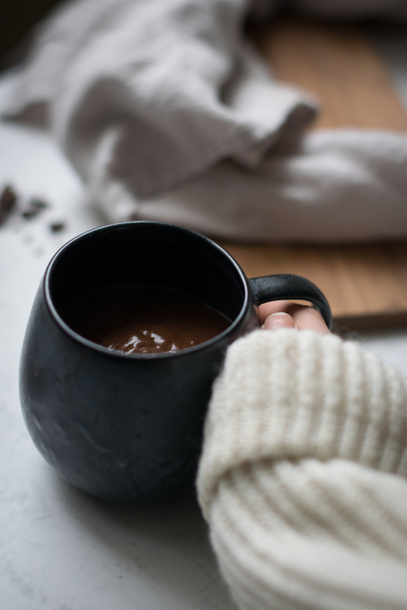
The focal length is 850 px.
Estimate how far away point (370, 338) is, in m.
0.521
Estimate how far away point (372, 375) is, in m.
0.341
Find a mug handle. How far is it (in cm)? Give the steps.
Pixel: (290, 291)
Opposite edges: (249, 279), (329, 304)
Size in the image = √((329 - 249)² + (304 - 279)²) = 84 px
Real size ≈ 3.8 cm
Distance = focal length · real size / size in the image = 850 · 3.8 / 84 = 38.5 cm
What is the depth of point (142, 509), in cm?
38.9
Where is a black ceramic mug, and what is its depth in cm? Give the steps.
Pixel: (135, 390)
Opposite edges: (69, 480), (203, 236)
Size in the image = √((203 - 69)² + (480 - 236)²) = 278 px
Real size ≈ 11.3 cm
Distance = focal length · real size / size in the image = 850 · 11.3 / 278 = 34.6 cm
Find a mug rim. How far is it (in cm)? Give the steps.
Pixel: (127, 354)
Opposite edges: (43, 288), (248, 301)
Size in the image = √((248 - 43)² + (301 - 288)²) = 205 px
Real size ≈ 8.2 cm
Distance = focal length · real size / size in the image = 850 · 8.2 / 205 = 34.0 cm
